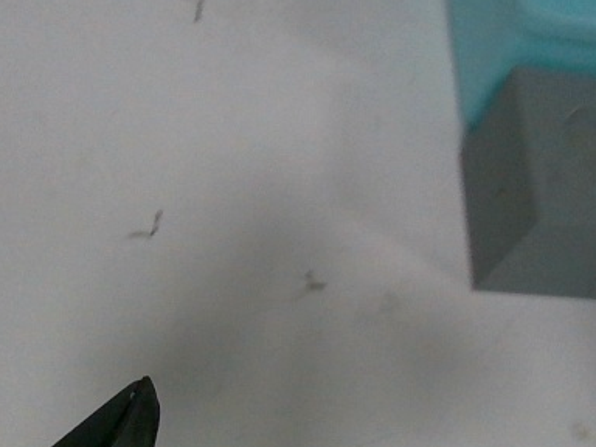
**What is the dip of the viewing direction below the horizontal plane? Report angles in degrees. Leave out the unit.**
61

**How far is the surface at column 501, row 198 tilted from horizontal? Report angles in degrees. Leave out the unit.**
90

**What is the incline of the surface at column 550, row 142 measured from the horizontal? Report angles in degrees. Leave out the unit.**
2

